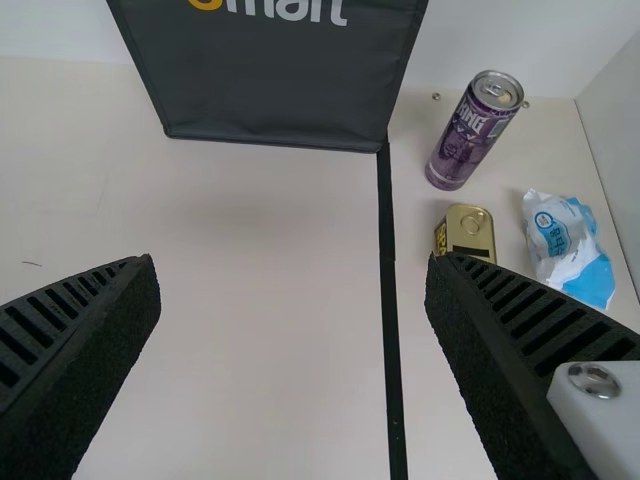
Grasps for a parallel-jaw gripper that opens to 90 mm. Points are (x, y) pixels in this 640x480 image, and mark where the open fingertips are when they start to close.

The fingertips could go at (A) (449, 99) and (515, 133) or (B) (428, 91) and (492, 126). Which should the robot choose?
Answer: A

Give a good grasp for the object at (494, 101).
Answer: [[452, 94], [517, 128]]

